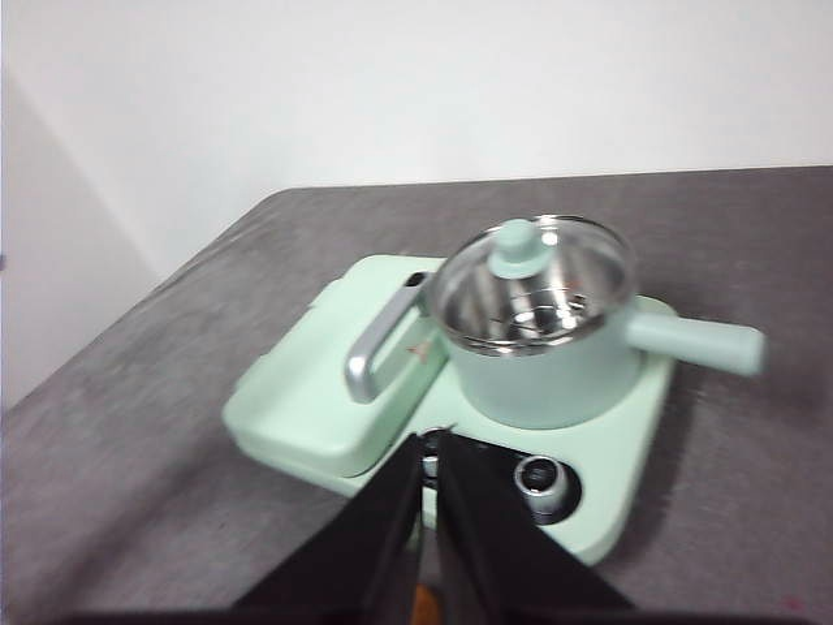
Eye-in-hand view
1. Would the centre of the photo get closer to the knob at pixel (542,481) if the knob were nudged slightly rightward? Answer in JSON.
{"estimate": "no"}
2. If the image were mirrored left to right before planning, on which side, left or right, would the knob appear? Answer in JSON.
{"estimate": "left"}
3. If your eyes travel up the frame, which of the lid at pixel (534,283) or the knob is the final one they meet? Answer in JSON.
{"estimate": "the lid"}
